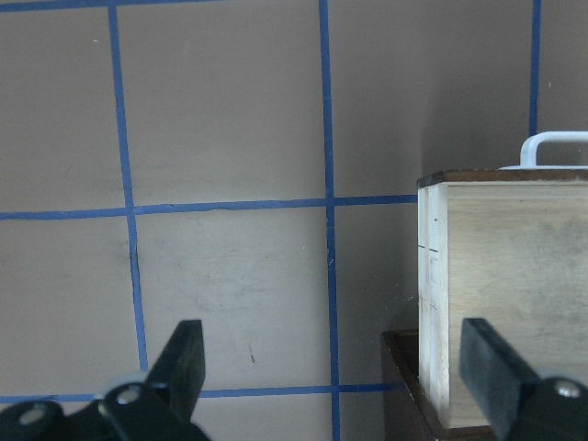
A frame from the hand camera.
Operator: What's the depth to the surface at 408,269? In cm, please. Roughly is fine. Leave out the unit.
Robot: 52
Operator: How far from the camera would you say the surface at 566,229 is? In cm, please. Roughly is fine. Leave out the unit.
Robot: 40
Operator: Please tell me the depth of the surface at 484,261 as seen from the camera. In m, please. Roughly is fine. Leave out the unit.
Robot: 0.40
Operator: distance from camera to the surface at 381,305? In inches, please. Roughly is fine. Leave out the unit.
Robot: 21
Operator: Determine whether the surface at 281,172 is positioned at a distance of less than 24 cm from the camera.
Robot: no
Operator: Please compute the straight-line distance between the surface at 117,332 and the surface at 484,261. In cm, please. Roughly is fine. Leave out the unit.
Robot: 43
